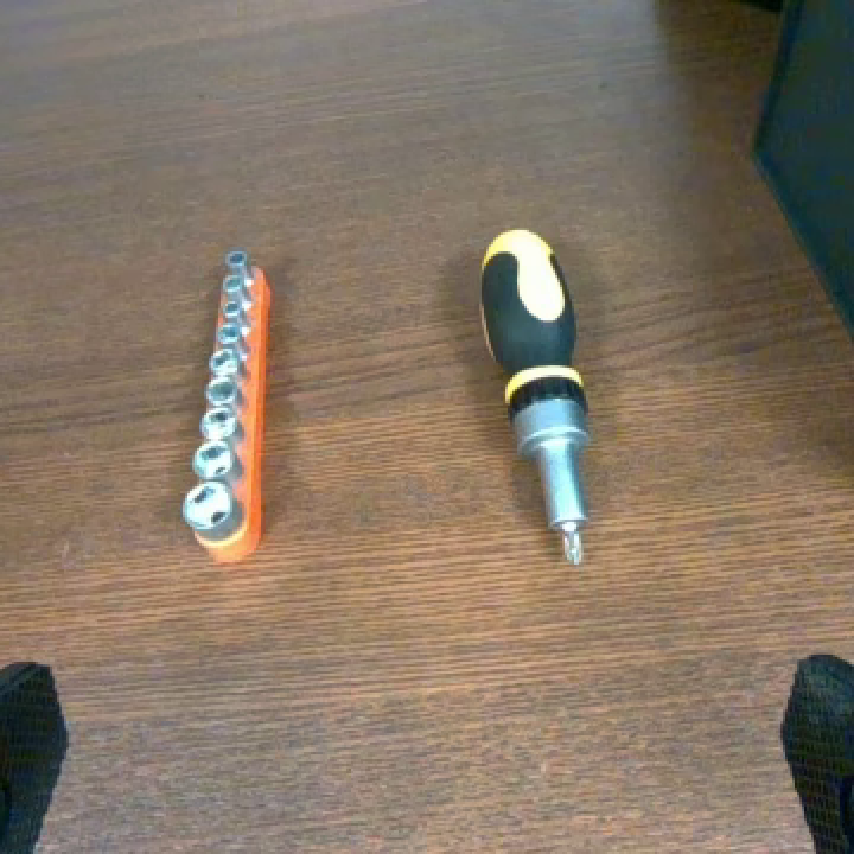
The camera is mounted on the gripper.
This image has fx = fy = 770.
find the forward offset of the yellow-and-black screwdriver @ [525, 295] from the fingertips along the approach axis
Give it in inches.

6.7 in

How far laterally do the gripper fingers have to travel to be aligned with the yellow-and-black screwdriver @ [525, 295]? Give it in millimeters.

right 32 mm

